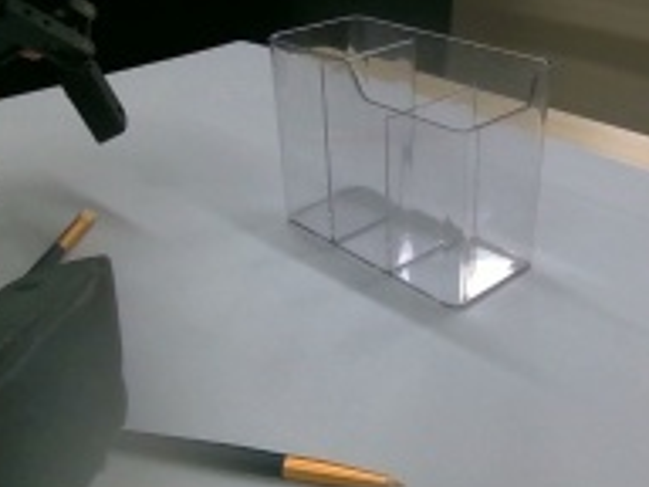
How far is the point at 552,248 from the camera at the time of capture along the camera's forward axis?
359 millimetres

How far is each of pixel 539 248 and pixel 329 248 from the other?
10.6cm

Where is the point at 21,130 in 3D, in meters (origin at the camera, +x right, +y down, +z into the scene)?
(-0.214, -0.081, 0.545)

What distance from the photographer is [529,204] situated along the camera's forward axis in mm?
324

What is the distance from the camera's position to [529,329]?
0.306 m

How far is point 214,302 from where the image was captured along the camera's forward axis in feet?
1.115

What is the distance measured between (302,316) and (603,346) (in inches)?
5.06

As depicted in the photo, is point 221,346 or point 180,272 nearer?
point 221,346

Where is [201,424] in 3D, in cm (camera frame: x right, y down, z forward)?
(-4.4, 6.6, 27.2)

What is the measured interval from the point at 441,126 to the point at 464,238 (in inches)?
1.94

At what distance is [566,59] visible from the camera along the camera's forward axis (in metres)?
1.613

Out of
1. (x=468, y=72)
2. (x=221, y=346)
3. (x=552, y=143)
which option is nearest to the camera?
(x=221, y=346)

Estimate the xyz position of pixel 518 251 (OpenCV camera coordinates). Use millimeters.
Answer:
(91, 4, 334)

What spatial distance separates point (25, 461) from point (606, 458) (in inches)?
8.65

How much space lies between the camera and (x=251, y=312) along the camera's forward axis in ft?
1.085

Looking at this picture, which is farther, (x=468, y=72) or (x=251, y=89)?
(x=251, y=89)

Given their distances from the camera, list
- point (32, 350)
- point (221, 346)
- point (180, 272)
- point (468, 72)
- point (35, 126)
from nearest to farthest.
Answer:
point (32, 350), point (221, 346), point (468, 72), point (180, 272), point (35, 126)

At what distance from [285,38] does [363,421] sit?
196 millimetres

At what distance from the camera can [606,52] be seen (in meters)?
1.531

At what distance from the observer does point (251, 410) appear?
27.6cm

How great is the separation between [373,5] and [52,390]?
51.51 inches

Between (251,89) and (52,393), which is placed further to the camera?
(251,89)

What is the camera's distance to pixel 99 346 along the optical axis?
3.11 inches
